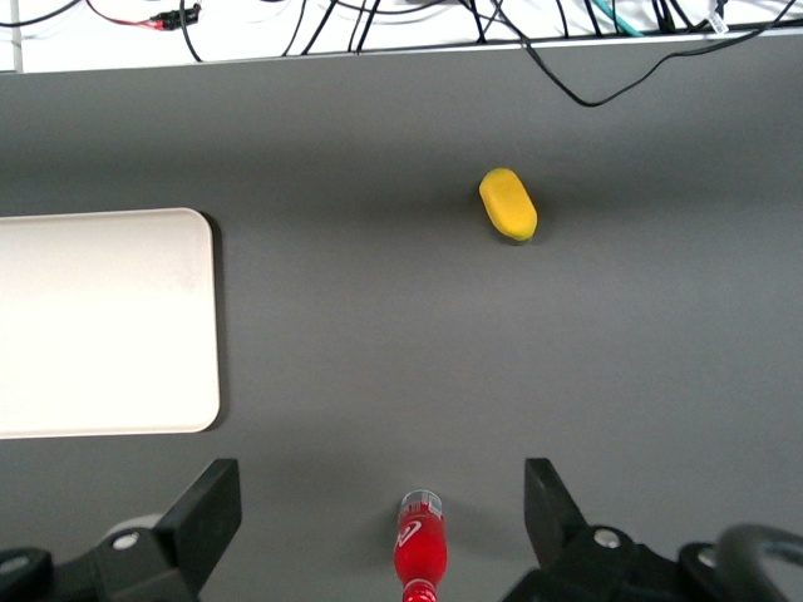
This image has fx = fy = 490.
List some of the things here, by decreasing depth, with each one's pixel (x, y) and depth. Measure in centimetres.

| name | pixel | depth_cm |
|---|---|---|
| white tray | [108, 321] | 58.3 |
| red soda bottle | [420, 562] | 44.1 |

